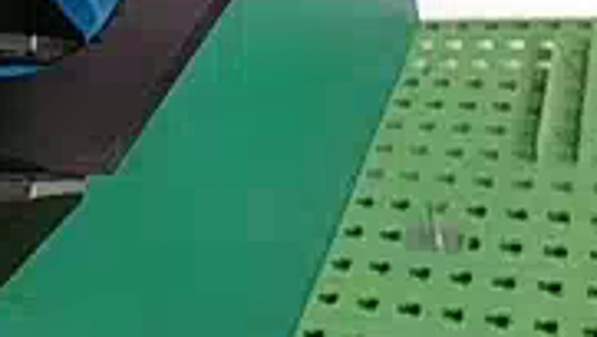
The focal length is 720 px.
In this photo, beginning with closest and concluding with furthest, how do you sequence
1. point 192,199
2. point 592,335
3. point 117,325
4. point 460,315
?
point 117,325
point 192,199
point 592,335
point 460,315

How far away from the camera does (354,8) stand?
0.95 m

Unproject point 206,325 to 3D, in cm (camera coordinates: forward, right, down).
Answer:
(67.0, -8.2, 14.1)

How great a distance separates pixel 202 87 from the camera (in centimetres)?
64.6

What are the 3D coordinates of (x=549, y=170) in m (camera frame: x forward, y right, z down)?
(0.888, 0.321, 0.002)

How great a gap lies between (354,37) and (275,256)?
0.33m

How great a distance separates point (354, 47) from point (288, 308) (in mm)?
356

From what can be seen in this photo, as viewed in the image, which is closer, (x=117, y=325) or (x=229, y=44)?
(x=117, y=325)

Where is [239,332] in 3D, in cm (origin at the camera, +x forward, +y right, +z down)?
(72.3, -5.6, 15.9)

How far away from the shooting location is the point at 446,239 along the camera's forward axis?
86.2cm

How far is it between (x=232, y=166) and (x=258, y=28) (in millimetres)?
146

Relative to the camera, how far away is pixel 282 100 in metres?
0.78

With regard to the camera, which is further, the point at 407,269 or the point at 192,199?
the point at 407,269

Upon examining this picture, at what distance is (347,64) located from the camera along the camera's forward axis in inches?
36.69

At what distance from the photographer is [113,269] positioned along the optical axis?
55.3 centimetres

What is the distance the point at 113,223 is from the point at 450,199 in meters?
0.48

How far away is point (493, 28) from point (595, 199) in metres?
0.41

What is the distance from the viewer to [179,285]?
24.72 inches

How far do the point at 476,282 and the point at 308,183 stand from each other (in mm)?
224

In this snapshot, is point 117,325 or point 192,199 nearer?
point 117,325

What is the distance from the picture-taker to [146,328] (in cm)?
59.2

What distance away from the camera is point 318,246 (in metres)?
0.88

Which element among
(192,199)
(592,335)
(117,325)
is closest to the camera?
(117,325)
